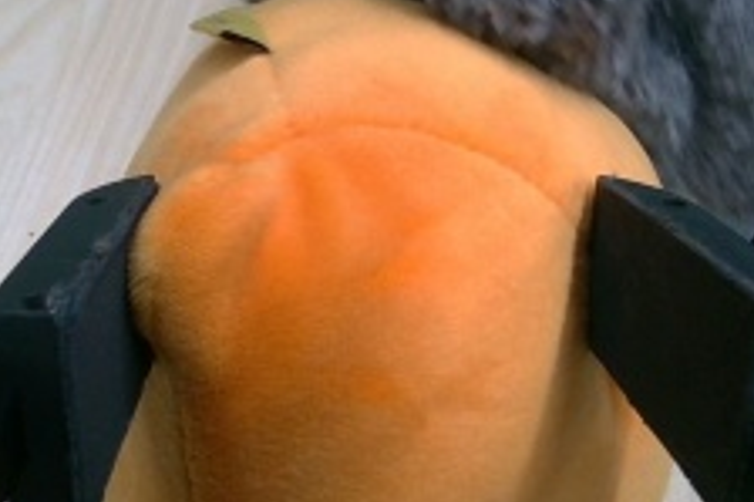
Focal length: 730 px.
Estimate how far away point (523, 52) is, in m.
0.12
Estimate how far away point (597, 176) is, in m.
0.10
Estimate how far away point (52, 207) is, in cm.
22.5
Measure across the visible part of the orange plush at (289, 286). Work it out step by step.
Physical size ≈ 5.6 cm
Edges: (132, 286), (580, 286)
Size in pixels = 580 − 132 = 448 px
